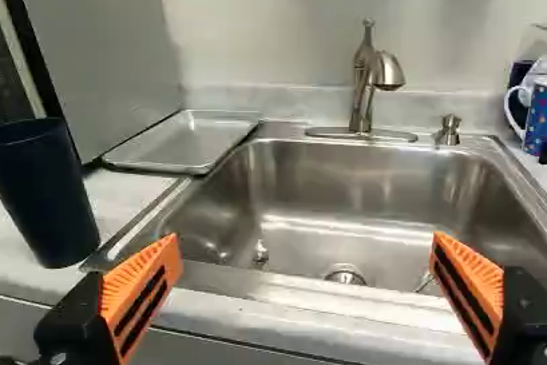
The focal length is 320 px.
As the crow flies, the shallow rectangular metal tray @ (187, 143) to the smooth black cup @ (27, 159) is 0.41m.
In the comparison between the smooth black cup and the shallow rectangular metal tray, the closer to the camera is the smooth black cup.
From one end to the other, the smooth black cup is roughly 0.18m.
